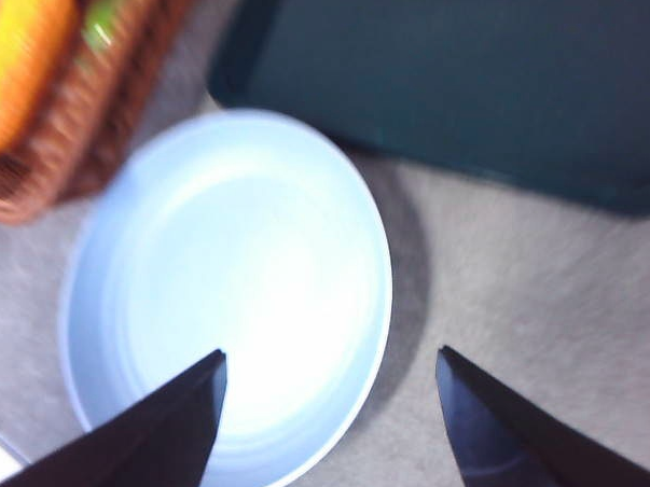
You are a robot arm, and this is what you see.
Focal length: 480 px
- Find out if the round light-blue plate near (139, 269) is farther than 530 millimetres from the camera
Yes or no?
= no
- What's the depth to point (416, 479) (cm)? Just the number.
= 21.5
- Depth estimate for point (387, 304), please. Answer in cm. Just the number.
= 22.2
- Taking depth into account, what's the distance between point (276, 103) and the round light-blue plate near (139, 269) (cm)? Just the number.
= 13.4
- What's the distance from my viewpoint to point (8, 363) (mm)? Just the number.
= 333
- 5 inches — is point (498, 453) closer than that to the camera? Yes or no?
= yes
